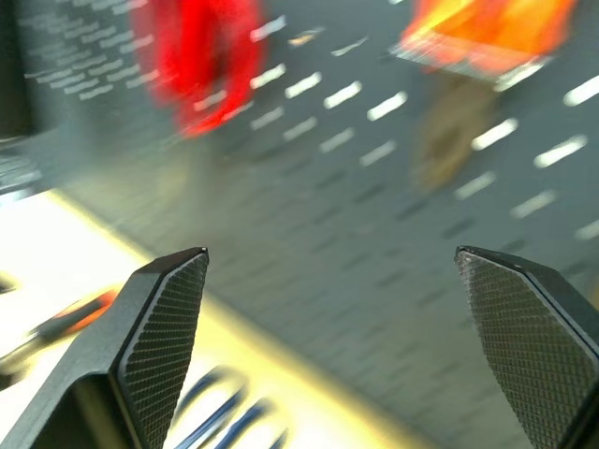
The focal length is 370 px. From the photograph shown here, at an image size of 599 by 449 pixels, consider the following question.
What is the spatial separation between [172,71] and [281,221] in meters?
0.111

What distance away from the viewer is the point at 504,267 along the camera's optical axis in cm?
8.2

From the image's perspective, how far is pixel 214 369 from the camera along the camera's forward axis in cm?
30.8

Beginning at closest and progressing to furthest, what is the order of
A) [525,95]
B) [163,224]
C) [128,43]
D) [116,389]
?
[116,389], [525,95], [128,43], [163,224]

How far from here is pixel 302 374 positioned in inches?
11.94

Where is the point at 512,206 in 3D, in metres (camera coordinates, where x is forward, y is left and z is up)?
(0.153, -0.091, 0.007)

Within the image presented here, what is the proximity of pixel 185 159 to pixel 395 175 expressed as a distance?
15.6 cm

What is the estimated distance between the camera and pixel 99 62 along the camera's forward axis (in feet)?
0.889

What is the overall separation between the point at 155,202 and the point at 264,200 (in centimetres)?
13.8

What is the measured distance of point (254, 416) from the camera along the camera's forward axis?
27.6 cm

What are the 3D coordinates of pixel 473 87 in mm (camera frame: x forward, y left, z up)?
(142, -69, 53)

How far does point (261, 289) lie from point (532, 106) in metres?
0.208

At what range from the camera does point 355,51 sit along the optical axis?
0.160m

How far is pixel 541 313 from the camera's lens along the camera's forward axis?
2.74 inches

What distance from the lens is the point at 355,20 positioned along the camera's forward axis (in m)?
0.154

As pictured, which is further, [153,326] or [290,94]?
[290,94]

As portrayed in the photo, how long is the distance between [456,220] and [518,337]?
9.7 cm

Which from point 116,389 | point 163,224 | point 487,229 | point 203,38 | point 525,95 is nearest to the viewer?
point 116,389

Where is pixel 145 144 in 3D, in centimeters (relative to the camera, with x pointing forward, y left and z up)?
(28.9, 11.6, 6.2)

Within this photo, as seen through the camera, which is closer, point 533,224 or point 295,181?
point 533,224

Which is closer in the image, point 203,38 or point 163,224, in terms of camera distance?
point 203,38

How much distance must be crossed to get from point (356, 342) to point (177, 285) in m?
0.191

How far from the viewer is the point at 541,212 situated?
148 mm
